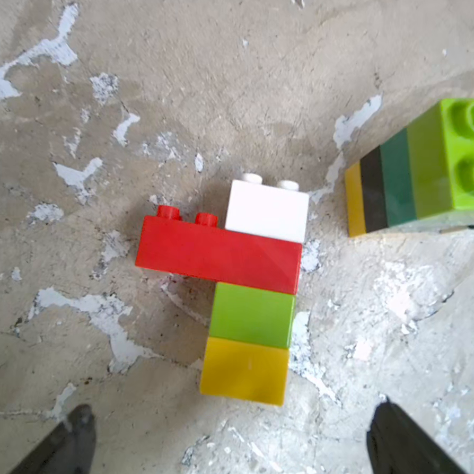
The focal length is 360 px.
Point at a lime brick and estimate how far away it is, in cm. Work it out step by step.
Position in the image: (253, 314)
Endpoints: (212, 308), (291, 322)
Apparent size = √((291 − 212)² + (322 − 308)²) = 80 px
Real size ≈ 3.1 cm
Distance = focal length × real size ÷ apparent size = 360 × 3.1 ÷ 80 = 13.9 cm
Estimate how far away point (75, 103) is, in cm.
17.4
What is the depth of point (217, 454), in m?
0.159
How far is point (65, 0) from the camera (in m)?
0.181
